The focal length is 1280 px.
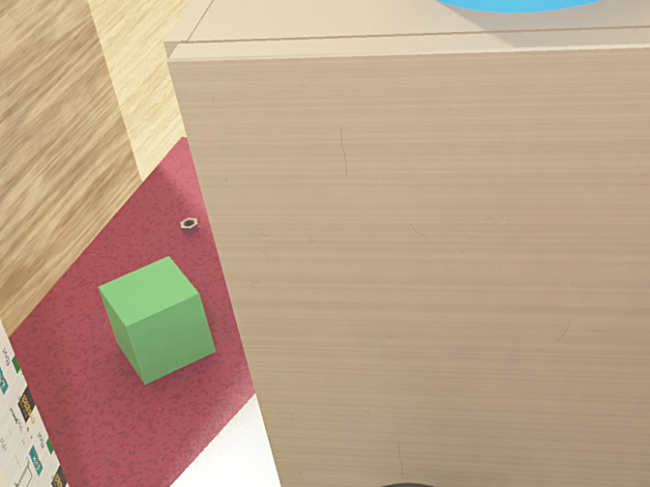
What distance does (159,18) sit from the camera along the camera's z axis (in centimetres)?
289.7

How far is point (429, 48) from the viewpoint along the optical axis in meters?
0.483

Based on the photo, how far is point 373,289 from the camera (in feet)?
1.837

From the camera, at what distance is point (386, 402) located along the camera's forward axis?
60.1 cm

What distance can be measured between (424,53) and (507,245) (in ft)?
0.311

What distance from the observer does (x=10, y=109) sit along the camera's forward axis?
39.13 inches

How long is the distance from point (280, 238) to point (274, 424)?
11.8cm

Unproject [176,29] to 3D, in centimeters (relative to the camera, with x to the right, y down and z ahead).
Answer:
(-6.1, -8.9, 53.0)

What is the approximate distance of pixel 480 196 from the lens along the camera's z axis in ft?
1.695

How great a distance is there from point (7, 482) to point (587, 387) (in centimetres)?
27.9

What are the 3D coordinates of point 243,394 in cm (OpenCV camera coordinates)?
(-5.3, 9.8, 82.8)

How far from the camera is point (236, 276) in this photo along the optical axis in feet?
1.882

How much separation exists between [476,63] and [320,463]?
0.807ft

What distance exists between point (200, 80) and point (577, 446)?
0.245 metres

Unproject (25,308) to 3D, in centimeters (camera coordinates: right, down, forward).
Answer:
(-24.2, 5.3, 103.9)

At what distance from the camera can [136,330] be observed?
2.713ft

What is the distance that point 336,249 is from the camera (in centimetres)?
55.1

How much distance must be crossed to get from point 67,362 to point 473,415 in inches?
15.00
